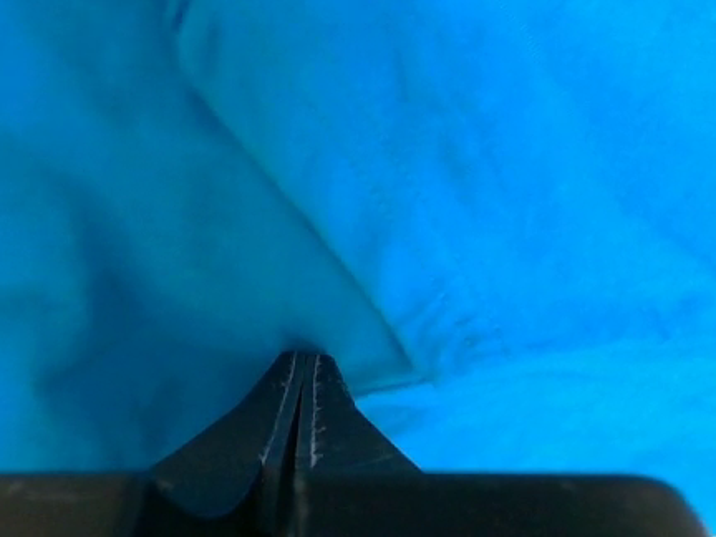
1. Depth of the blue cloth at (506, 140) from the viewer, in mm? Say it as you would aloud.
One hundred twenty-three millimetres.
2. Give me the depth of point (546, 330). (Unit: mm) Say it as you would aloud.
One hundred forty-eight millimetres.
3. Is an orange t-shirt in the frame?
No.
